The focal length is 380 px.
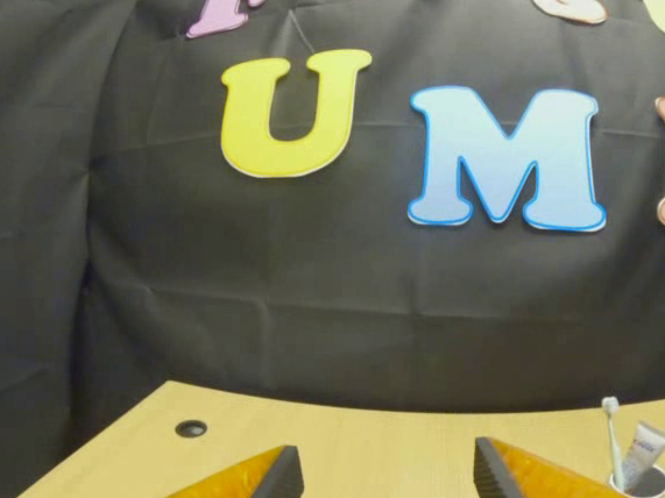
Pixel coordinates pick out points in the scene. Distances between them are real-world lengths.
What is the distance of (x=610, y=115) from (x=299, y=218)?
729 mm

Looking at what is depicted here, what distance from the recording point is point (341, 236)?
0.754 meters

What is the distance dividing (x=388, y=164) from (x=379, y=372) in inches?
19.29

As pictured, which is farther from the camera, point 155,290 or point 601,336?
point 155,290

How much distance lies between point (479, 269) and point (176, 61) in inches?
40.03

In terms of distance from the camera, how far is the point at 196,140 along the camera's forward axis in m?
0.847

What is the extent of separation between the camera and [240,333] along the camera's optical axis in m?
0.820

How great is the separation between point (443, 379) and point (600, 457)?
373 millimetres

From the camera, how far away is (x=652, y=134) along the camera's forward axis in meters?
0.563

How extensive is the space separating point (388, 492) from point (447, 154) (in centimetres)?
69.0

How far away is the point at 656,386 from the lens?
1.856ft

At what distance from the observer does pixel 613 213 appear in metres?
0.599

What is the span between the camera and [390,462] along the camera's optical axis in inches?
19.59

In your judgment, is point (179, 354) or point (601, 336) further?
point (179, 354)

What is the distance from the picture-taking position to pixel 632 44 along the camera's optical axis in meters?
0.554

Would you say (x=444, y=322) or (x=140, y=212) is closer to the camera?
(x=444, y=322)

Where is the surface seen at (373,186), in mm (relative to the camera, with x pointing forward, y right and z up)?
(737, 79, 143)

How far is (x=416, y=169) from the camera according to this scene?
71.5cm

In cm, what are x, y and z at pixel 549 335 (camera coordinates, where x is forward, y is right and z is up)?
(64.1, 43.4, -19.6)

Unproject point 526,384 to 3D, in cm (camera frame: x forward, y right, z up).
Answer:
(65.3, 40.0, -32.1)

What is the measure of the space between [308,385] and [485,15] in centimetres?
106.8
